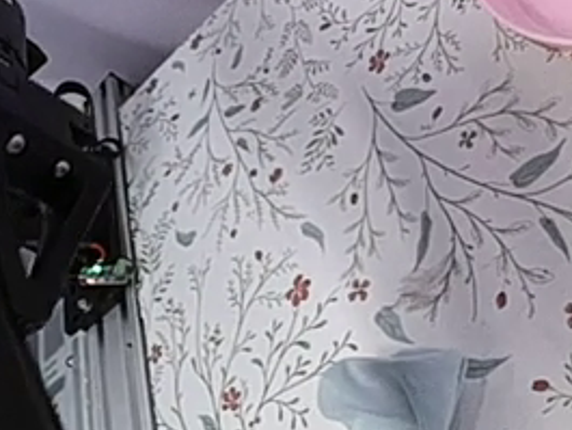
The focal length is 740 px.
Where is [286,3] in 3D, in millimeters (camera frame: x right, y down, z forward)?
(2, -177, 601)

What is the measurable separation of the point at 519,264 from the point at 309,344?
0.430 ft

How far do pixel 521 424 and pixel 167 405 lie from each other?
0.815 ft

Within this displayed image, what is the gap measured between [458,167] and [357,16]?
17.9cm

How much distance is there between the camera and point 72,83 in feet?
2.578

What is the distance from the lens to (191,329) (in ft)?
1.613

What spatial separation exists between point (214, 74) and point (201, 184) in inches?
4.65

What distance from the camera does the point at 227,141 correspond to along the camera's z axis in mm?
566

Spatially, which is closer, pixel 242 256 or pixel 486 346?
pixel 486 346

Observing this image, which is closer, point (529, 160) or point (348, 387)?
point (348, 387)

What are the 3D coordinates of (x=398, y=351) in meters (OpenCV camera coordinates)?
(0.058, 0.069, 0.372)

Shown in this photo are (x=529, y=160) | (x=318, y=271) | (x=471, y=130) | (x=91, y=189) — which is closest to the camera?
(x=91, y=189)

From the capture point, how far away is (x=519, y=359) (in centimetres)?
32.3

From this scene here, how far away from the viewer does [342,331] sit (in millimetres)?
404

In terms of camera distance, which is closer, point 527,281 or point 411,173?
point 527,281

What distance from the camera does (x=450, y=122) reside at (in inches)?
16.46

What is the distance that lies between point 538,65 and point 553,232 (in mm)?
103

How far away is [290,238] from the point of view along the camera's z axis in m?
0.467

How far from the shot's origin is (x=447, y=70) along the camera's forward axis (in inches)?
17.25

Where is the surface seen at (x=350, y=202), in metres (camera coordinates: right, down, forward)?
(0.039, -0.008, 0.447)

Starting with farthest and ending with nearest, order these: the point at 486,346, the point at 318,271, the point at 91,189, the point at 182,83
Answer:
the point at 182,83, the point at 318,271, the point at 486,346, the point at 91,189

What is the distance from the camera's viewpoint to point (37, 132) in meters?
0.246

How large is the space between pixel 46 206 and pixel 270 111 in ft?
1.017
